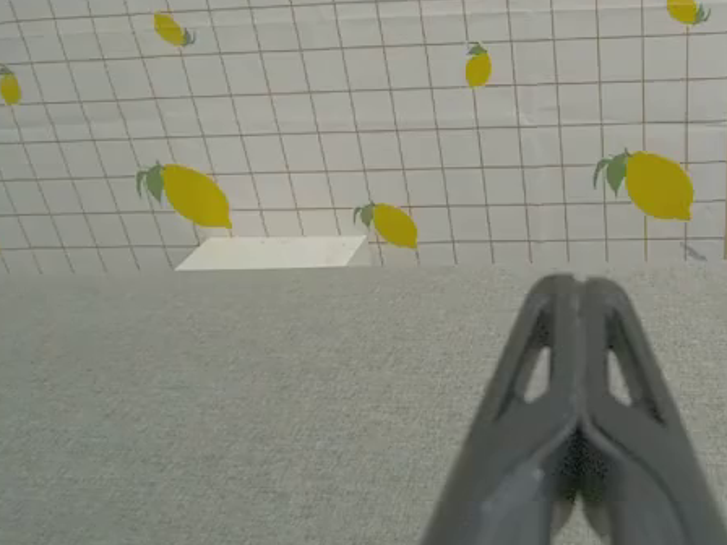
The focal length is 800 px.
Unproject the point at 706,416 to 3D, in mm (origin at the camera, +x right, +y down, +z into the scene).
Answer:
(137, 59, 305)

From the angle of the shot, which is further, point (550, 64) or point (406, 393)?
point (550, 64)

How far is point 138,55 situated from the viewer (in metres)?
1.03

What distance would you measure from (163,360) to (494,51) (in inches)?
23.40

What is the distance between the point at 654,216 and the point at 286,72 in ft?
1.54

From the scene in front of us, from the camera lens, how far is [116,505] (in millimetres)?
335

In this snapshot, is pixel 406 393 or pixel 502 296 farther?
pixel 502 296

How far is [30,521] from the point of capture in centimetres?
33.8

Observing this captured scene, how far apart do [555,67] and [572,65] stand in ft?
0.06

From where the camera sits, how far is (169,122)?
106.2 centimetres

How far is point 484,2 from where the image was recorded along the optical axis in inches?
34.05

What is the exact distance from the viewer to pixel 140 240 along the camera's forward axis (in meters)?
1.17

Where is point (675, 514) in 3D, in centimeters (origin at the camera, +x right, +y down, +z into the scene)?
(2.8, 2.2, 6.9)

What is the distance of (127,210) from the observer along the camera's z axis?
115.1cm

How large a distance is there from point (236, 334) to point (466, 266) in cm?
13.1

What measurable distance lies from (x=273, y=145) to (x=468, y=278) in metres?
0.62

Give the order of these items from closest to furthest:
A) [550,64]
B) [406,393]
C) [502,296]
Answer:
[406,393] → [502,296] → [550,64]

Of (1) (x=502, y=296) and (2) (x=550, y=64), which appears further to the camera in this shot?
(2) (x=550, y=64)

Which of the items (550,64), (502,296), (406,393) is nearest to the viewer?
(406,393)

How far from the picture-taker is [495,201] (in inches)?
38.45

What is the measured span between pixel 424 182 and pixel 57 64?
18.50 inches

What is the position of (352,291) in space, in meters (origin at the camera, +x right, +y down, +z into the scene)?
(-0.004, 0.010, 0.466)

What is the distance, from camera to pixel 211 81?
3.333 ft
